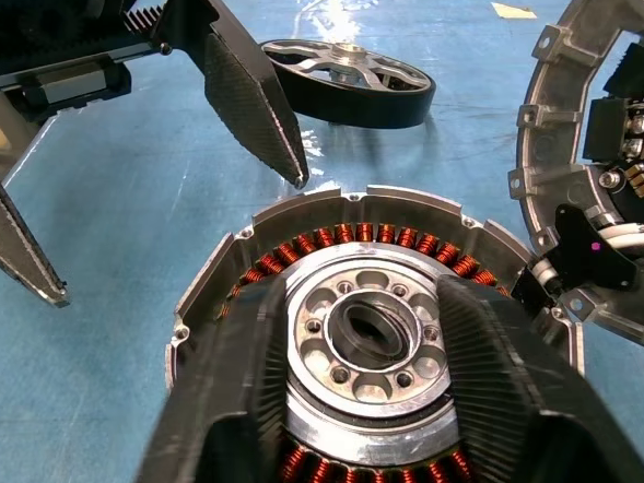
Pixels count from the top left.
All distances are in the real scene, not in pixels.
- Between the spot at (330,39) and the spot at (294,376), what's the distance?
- about 10.0 inches
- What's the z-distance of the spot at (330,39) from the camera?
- about 11.2 inches
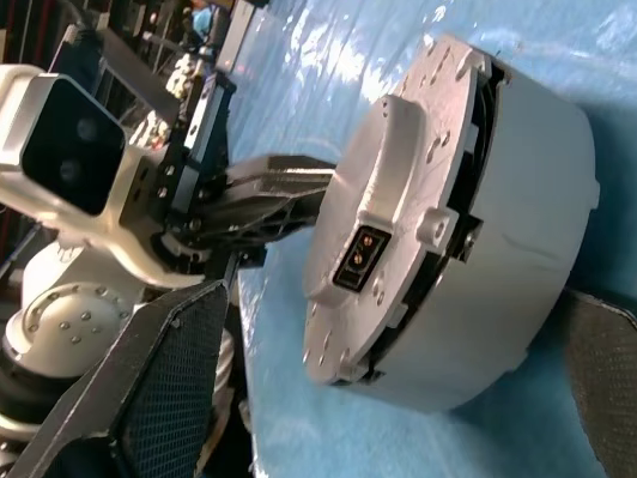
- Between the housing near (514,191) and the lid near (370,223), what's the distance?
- about 1.1 inches
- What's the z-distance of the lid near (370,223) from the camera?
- about 3.7 inches
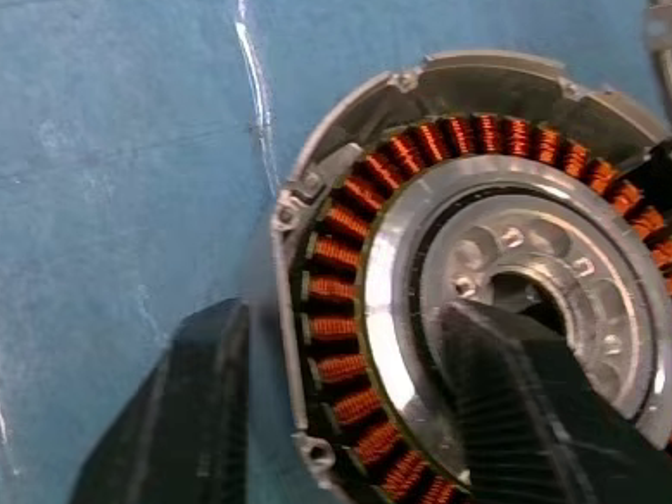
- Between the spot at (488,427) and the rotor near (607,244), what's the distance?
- about 2.1 inches
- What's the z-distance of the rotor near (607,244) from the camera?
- about 4.8 inches
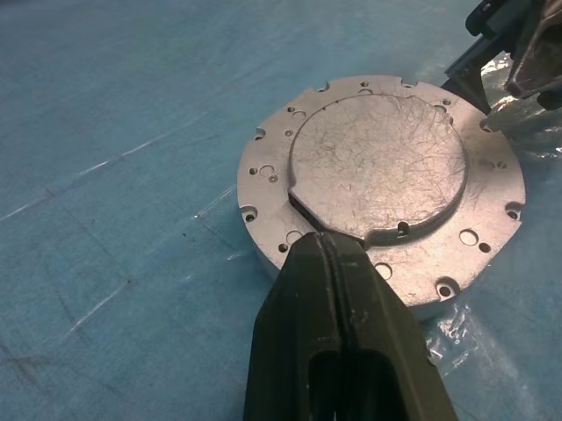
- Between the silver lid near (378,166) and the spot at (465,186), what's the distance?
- about 1.3 inches
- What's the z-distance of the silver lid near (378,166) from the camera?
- about 4.8 inches
